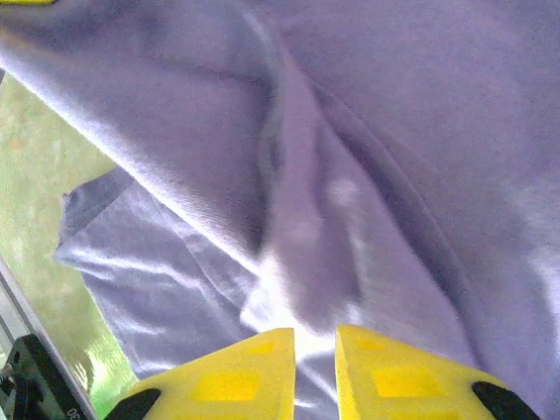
> Does reaching the fabric at x=388, y=132 mean moving the hand left or right?
right
> How much further along its pointing direction must the tool tip go to reach the level of the fabric at x=388, y=132 (metres)? Just the number.
0.081
> In the tool frame, what's the up-or-down component of the offset to the fabric at x=388, y=132 from the tool axis (metres)? Just the number. Count down as positive.
-0.029
